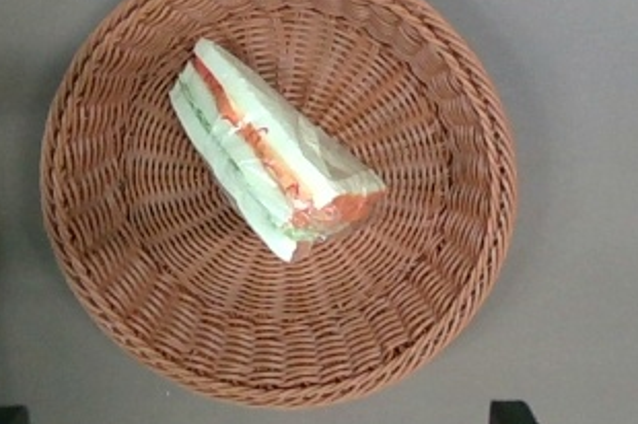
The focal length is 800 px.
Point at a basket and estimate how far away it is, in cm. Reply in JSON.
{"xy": [140, 270], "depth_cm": 53.1}
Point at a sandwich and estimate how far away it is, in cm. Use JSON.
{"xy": [268, 147], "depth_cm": 43.3}
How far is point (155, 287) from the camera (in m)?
0.534
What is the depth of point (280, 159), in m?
0.427
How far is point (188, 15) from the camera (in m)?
0.489
